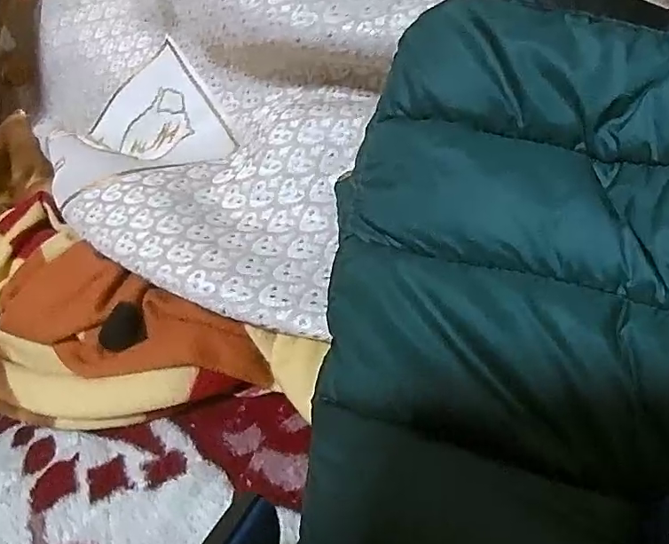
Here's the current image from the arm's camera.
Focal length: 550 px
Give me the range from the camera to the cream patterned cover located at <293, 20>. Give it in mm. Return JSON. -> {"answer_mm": 235}
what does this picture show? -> A dark green quilted, padded item lies beside a pale patterned cover and an orange, yellow and red plush-looking fabric, with a red-and-white patterned textile underneath.
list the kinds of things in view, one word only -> Textiles
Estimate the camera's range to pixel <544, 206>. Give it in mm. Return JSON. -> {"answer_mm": 116}
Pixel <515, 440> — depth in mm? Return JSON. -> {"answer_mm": 105}
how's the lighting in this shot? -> It's uneven, with the lower right noticeably darker than the upper part.
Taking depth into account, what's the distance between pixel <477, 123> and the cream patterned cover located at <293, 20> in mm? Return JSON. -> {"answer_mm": 141}
